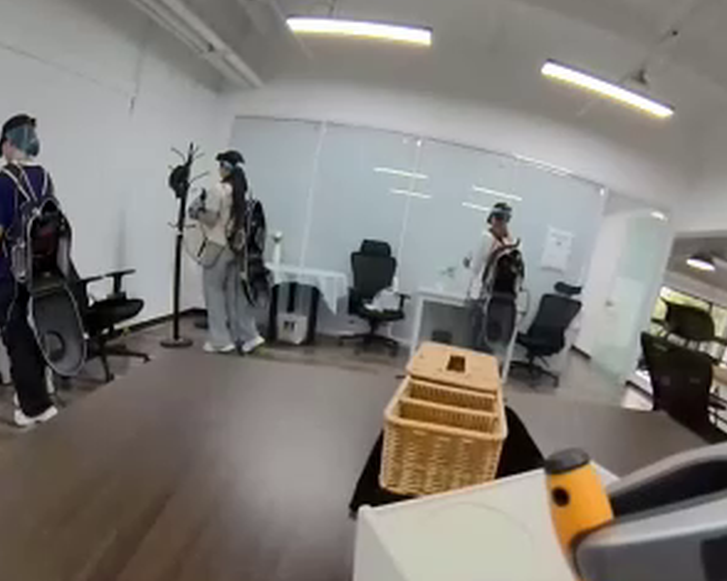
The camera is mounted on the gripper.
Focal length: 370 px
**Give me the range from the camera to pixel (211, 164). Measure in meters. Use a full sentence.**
Pixel (211, 164) appears at a camera distance of 4.17 m.

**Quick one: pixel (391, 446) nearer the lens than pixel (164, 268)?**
yep

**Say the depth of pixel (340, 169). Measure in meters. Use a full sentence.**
Looking through the camera, pixel (340, 169) is about 4.07 m away.

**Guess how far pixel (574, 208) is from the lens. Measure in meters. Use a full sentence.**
The estimated depth of pixel (574, 208) from the camera is 3.71 m.

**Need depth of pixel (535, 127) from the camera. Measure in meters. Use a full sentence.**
The distance between the lens and pixel (535, 127) is 3.72 m.

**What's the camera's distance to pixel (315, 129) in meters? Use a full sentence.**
The scene depth at pixel (315, 129) is 4.09 m.

